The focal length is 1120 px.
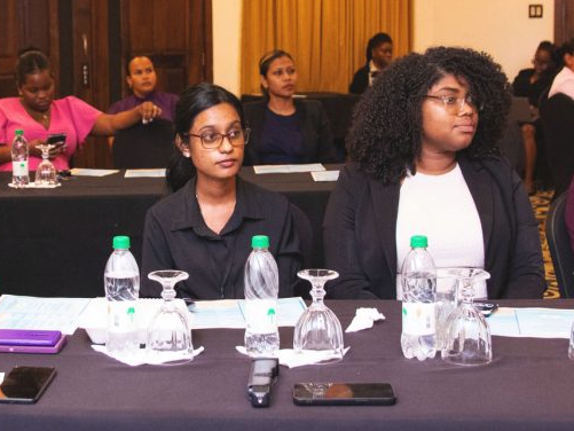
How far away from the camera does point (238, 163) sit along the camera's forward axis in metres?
3.24

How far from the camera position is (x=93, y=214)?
4833mm

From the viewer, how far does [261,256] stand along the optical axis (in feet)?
8.92

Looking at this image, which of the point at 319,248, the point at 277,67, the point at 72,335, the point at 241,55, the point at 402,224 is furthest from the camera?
the point at 241,55

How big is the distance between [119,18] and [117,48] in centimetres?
26

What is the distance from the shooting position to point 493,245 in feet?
10.5

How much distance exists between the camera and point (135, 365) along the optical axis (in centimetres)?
226

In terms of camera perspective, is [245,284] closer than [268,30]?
Yes

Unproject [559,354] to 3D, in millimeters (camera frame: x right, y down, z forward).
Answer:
(547, 279, 2350)

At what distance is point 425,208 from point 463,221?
11 cm

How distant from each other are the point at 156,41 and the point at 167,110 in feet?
11.0

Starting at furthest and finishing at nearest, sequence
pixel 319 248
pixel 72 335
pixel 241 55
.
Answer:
pixel 241 55, pixel 319 248, pixel 72 335

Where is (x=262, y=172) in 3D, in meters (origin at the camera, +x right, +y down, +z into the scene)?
(-0.12, -0.21, 5.41)

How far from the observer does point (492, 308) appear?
8.73 feet

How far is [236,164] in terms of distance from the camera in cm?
319

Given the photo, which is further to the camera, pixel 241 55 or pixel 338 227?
pixel 241 55

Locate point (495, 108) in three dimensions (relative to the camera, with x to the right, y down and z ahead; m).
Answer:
(0.62, -0.32, 3.39)

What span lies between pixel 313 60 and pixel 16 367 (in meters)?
7.94

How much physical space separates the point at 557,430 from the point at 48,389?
0.91m

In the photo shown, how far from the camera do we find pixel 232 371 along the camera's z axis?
7.30 ft

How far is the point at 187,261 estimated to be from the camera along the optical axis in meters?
3.17

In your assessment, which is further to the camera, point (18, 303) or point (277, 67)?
point (277, 67)

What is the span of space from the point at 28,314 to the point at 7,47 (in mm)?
6980
